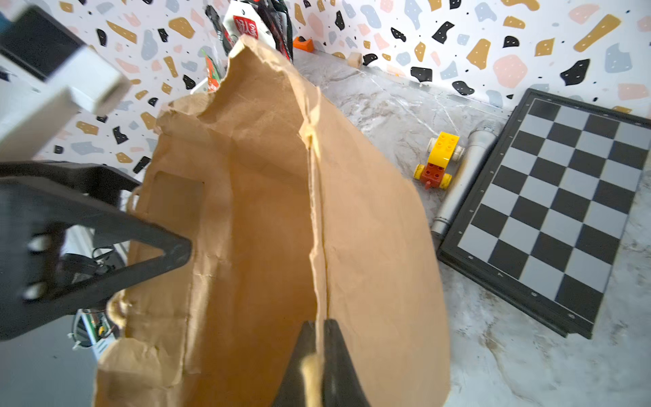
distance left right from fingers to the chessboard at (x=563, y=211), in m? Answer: Right by 0.350m
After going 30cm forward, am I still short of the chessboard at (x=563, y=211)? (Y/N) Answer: N
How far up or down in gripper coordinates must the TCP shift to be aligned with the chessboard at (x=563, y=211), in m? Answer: Down by 0.071m
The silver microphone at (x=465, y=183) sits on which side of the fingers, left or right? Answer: Right
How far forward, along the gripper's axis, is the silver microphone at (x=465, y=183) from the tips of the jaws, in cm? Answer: 30.0cm
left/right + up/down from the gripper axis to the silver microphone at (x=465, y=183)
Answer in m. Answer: Right by 0.244m, down by 0.058m
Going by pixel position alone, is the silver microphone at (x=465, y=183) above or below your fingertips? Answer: Above
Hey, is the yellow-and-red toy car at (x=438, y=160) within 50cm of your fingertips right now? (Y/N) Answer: Y
